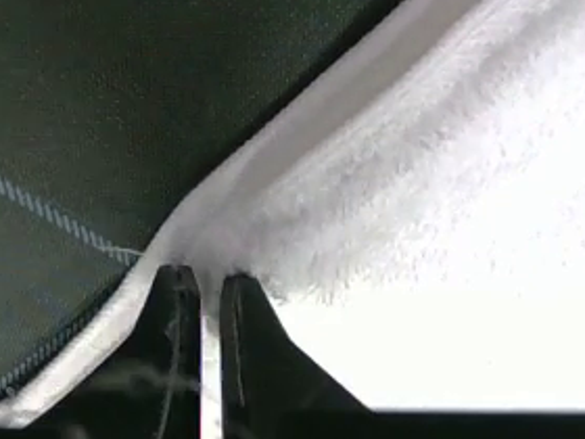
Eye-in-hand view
Q1. The point at (x=535, y=274) or the point at (x=78, y=141): which one is farther away from the camera?
A1. point at (x=535, y=274)

Q2. The point at (x=274, y=5) or the point at (x=113, y=237): which one is farther away from the camera?
A2. point at (x=113, y=237)

Q3. The point at (x=446, y=122) or the point at (x=65, y=333): which one is farther away from the camera?
A3. point at (x=65, y=333)

Q4. How far off is the point at (x=193, y=306) from whoever took this picture (m)? Round it. Leave out the unit.
A4. 0.13

Q5. What's the straight distance from the point at (x=193, y=306) over to the point at (x=78, y=141) (m)? Round it. Leave out the unit.
A5. 0.03

Q6. The point at (x=113, y=237) from the point at (x=446, y=122), distance (m)? Round it. Leave out the unit.
A6. 0.06

